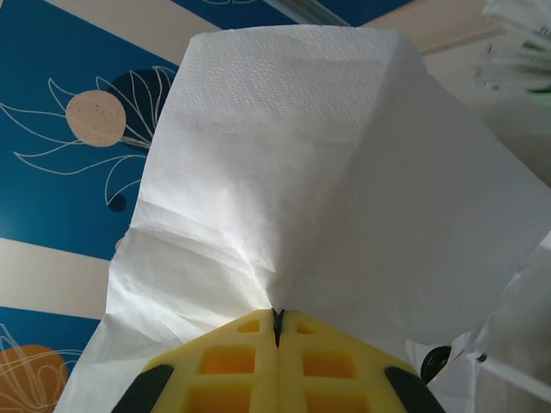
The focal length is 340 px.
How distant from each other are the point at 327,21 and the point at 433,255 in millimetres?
769

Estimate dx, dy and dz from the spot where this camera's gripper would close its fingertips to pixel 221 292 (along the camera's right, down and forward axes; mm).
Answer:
(-18, -7, 11)

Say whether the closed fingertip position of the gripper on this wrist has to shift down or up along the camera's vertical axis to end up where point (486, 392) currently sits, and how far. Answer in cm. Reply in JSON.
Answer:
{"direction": "down", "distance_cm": 11.4}

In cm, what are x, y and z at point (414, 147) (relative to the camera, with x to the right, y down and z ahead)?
(5.1, -2.1, 12.2)

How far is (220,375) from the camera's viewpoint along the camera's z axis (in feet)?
0.198

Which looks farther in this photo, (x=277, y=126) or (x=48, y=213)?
(x=48, y=213)

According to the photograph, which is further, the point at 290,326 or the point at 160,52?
the point at 160,52

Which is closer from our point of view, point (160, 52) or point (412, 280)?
point (412, 280)

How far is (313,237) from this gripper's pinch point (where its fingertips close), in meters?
0.028

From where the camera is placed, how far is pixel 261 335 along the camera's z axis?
2.95 inches

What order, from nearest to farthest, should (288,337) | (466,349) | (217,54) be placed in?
(288,337), (217,54), (466,349)

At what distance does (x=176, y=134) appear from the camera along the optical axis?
0.414 ft

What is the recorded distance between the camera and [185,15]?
65.1cm

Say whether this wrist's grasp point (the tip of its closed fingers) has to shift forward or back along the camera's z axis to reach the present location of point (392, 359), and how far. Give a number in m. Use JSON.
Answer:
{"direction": "back", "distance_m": 0.028}

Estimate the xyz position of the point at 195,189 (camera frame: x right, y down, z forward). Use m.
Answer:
(-0.027, -0.006, 0.117)

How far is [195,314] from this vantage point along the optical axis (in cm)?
10.8

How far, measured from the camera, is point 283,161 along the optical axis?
0.107m

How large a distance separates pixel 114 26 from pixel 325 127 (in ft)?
2.152

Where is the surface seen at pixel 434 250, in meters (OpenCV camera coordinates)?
(0.066, 0.018, 0.139)

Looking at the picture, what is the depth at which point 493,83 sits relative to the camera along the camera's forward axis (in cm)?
35.3

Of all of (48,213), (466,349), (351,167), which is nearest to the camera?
(351,167)

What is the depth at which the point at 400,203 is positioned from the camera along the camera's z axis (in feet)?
0.410

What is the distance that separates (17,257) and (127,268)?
0.641 metres

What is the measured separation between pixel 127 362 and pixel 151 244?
40mm

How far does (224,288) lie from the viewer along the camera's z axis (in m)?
0.105

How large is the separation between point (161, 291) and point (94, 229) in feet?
2.035

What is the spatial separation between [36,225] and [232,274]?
2.156 ft
